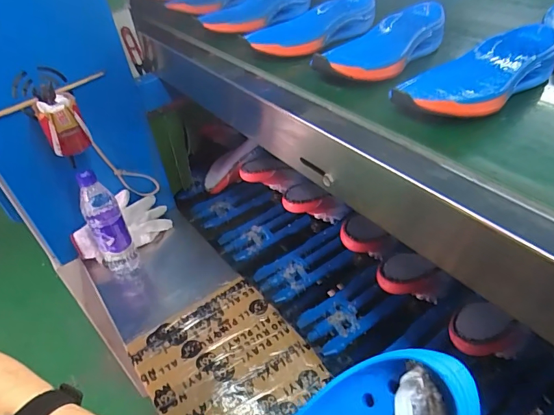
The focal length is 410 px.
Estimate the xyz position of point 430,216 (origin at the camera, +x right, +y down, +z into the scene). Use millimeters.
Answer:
(270, 17, 734)

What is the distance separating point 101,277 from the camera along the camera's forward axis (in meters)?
0.872

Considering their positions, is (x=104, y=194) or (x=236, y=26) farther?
(x=104, y=194)

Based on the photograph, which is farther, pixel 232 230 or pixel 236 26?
pixel 232 230

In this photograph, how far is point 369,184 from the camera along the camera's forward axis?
2.450 feet

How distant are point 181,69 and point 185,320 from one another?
1.413 ft

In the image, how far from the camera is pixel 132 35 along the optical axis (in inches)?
30.11

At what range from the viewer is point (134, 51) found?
77.9cm

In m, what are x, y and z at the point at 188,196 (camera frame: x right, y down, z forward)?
(-0.227, -0.028, 1.046)

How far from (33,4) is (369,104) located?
0.651 metres

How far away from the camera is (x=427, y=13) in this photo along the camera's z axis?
599 mm

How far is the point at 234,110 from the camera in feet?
1.975

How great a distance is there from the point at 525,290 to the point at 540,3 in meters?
0.448

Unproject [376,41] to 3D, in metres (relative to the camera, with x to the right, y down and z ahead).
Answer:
(0.130, -0.217, 0.548)

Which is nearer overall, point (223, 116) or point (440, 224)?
point (223, 116)

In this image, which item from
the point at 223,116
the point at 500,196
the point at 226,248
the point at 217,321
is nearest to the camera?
the point at 500,196

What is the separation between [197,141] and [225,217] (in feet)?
0.625

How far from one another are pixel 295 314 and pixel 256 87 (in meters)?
0.425

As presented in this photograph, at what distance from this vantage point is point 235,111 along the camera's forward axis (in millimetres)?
599

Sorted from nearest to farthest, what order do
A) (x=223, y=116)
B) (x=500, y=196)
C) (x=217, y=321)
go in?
(x=500, y=196) → (x=223, y=116) → (x=217, y=321)

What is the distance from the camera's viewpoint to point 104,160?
791mm

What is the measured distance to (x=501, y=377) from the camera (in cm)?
64.2

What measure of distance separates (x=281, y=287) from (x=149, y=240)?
0.307m
